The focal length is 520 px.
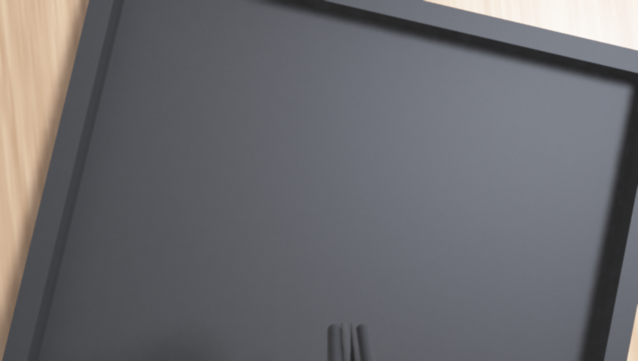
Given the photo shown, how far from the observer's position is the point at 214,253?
17.8 cm

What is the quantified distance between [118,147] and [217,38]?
50mm

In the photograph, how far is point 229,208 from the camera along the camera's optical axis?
0.179m

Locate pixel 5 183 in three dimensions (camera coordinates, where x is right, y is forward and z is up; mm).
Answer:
(-107, 179, -1)

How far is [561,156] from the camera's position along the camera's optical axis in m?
0.184

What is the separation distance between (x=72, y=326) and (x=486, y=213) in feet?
0.478

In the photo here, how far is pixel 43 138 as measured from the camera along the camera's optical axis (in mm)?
180

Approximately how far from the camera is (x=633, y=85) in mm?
186

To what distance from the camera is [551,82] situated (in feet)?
0.606

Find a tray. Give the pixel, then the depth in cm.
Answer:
(335,187), 18.0 cm

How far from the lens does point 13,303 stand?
0.178m

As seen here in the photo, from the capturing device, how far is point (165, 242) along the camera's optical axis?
0.582ft

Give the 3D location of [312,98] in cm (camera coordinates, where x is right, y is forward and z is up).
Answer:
(-0.2, 18.1, 2.9)

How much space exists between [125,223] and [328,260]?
70mm
